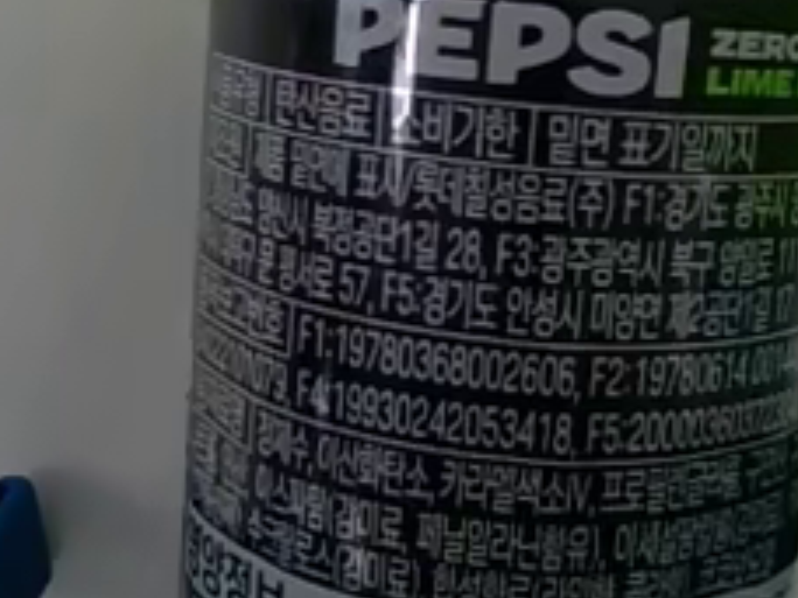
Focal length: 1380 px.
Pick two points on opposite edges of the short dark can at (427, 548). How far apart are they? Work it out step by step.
True span ≈ 4.7 cm
Edge pixels: (184, 533), (795, 571)
Apparent span = √((795 - 184)² + (571 - 533)²) = 612 px
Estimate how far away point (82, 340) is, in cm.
13.7
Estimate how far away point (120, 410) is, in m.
0.139
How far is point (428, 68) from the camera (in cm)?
9.1
